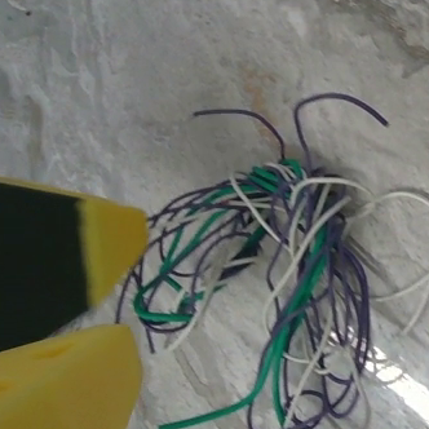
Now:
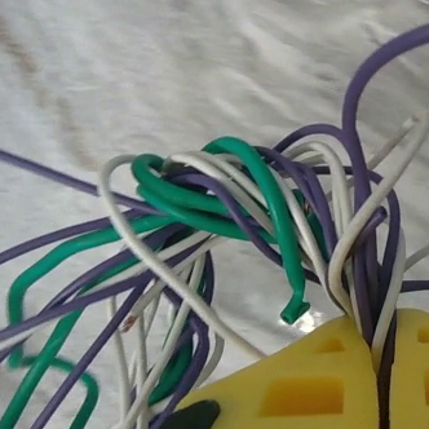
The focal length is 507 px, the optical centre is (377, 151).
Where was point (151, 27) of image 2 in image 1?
[427, 171]
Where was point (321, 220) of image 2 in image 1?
on the gripper
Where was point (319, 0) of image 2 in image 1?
out of view
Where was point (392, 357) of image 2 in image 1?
on the gripper
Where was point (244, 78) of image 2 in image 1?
out of view
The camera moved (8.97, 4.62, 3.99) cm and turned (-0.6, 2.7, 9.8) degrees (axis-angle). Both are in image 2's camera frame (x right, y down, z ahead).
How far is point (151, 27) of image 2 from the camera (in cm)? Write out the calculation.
Match in image 1: (427, 171)
Lens distortion: small
Corrected for the turn = (427, 171) rotated by (0.6, -2.7, -9.8) degrees = (405, 159)
Shift in x = 405 − 151 = 254 px
Pixels from centre = 405 − 377 = 28 px
Depth = (focal length × move right − pixels from centre × move ahead) ÷ shift = (507 × 8.97 − 28 × 3.99) ÷ 254 = (4547.79 − 111.72) ÷ 254 = 4436.07 ÷ 254 = 17.5 cm
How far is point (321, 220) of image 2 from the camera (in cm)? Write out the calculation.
Match in image 1: it moves with the camera, so can't triangulate
Estimated depth ≈ 9.6 cm
